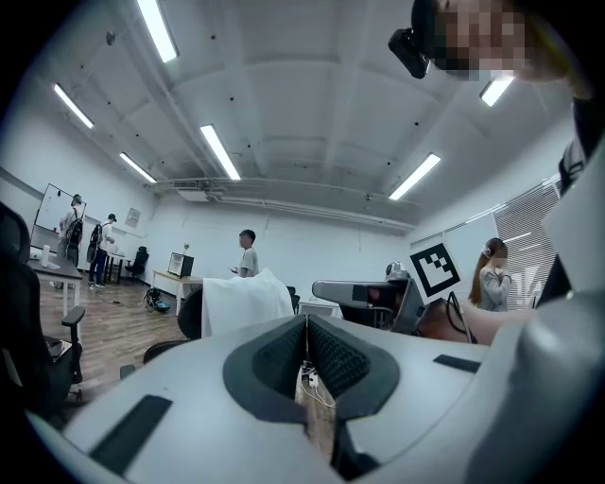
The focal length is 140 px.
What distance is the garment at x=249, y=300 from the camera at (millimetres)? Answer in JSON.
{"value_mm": 329}
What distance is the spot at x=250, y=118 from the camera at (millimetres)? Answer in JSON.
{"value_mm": 2134}
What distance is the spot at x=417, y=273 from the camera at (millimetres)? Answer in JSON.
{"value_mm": 152}
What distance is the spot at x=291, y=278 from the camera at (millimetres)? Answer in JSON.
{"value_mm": 3552}
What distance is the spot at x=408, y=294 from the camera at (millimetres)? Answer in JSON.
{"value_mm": 148}
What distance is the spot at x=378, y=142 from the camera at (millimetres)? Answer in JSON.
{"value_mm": 2344}
